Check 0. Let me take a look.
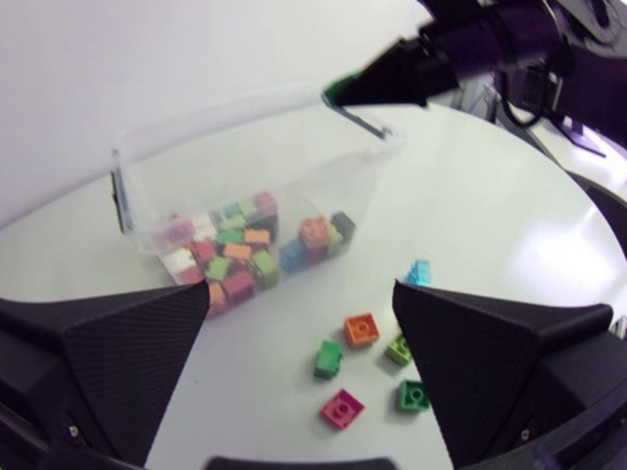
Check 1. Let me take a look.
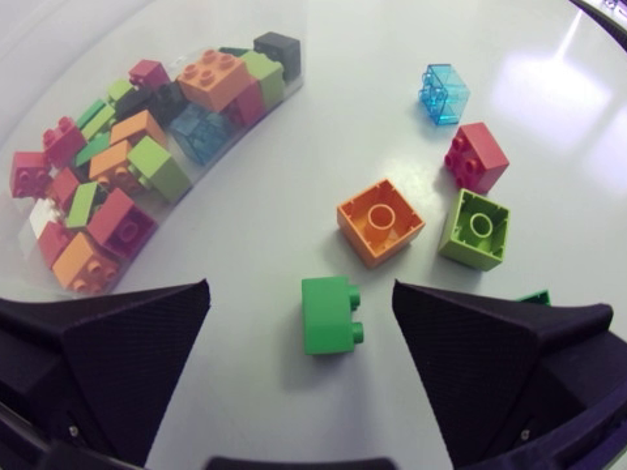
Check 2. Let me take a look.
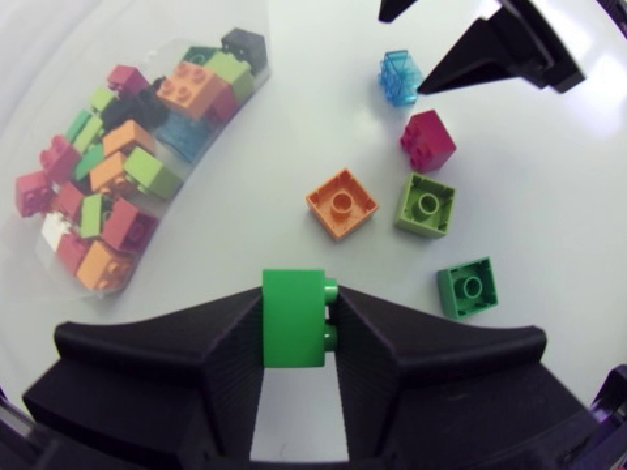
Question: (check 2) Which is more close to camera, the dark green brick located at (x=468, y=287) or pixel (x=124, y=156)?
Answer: pixel (x=124, y=156)

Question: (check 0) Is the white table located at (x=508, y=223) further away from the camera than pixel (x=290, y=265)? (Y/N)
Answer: Y

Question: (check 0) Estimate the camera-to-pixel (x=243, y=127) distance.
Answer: roughly 35.8 centimeters

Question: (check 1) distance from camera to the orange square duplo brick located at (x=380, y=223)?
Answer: roughly 14.9 centimeters

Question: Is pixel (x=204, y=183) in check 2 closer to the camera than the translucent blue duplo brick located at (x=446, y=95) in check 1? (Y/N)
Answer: N

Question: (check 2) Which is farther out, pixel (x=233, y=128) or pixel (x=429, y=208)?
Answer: pixel (x=233, y=128)

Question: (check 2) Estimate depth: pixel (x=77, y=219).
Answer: roughly 11.7 centimeters

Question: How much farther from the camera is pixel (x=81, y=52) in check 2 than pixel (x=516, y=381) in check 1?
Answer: 2.4 centimeters

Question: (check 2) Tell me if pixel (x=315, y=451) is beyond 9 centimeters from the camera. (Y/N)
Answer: Y

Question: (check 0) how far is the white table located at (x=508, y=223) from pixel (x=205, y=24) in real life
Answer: roughly 70.5 centimeters

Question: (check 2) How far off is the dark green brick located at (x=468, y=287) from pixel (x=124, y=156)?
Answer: roughly 21.7 centimeters

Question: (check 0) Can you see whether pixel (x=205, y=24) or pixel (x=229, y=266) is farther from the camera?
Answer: pixel (x=205, y=24)

